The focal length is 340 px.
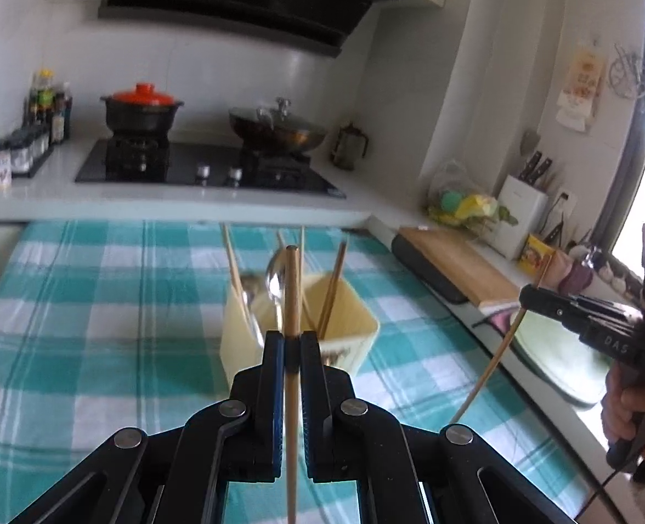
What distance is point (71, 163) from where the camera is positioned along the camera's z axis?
2.269 ft

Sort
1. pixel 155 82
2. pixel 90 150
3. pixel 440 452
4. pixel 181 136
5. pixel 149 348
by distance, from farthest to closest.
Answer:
pixel 181 136 > pixel 155 82 > pixel 90 150 > pixel 149 348 > pixel 440 452

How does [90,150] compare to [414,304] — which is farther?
[90,150]

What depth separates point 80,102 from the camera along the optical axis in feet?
2.769

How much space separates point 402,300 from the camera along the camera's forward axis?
0.699m

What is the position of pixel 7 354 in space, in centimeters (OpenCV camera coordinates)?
(-40.3, 12.6, 28.4)

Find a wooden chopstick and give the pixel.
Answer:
[292, 441]

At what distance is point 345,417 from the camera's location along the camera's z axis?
77mm

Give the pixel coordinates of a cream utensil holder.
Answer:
(335, 331)

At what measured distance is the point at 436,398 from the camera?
0.482m

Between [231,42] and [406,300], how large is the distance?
103.4cm

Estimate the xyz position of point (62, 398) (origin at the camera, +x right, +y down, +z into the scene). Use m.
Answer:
(-0.295, 0.163, 0.282)

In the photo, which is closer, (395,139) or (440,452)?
(440,452)

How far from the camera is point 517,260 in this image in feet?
3.264

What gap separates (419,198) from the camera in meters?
1.111

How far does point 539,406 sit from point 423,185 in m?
0.799

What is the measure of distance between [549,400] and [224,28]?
131.8cm

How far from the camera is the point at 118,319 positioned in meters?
0.422

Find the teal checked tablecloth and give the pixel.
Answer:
(99, 331)

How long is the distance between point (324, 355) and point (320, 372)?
265 mm
